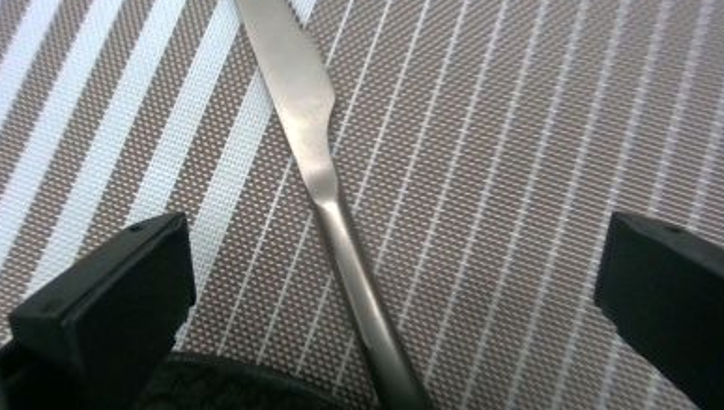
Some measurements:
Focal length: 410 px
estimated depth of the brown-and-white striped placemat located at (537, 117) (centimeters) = 13.4
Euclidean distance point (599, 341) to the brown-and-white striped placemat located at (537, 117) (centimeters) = 7.3
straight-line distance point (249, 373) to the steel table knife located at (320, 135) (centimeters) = 7.4
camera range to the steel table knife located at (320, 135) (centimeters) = 13.4
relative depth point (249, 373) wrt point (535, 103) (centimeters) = -3.1
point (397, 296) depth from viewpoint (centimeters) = 12.8
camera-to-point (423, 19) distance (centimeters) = 14.0
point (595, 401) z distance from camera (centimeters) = 12.3
